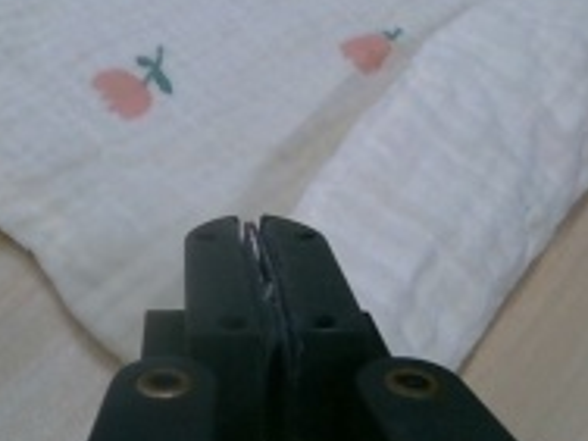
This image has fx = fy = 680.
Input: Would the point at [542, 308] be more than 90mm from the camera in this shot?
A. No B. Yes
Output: B
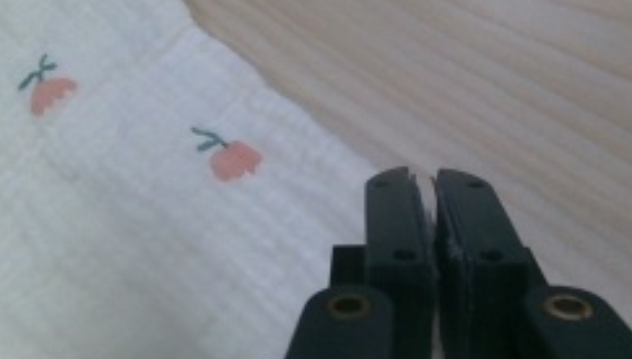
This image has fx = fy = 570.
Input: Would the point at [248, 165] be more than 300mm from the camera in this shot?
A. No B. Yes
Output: A
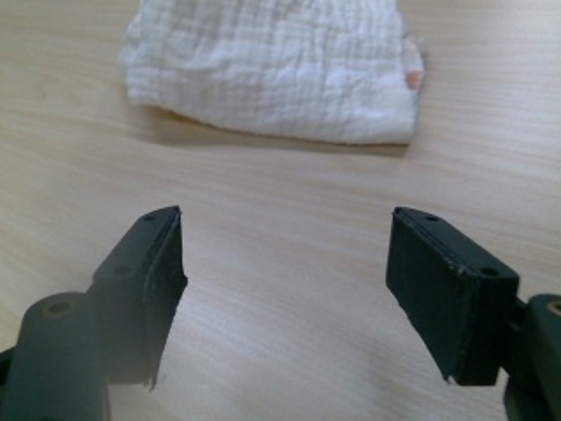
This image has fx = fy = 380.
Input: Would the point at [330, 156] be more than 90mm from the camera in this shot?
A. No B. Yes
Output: B
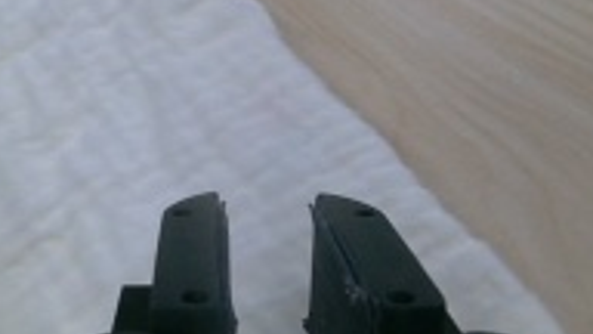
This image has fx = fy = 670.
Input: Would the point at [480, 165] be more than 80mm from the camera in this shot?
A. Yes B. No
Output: A
